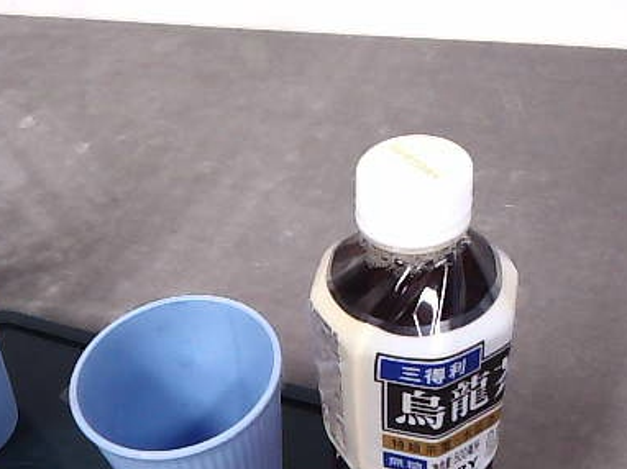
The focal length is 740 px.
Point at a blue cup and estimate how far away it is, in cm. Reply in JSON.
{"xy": [174, 386], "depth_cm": 33.9}
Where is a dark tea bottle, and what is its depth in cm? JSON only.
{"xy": [412, 292], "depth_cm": 20.2}
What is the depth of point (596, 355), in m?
0.400
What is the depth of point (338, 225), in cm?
50.4
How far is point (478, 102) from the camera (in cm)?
58.7
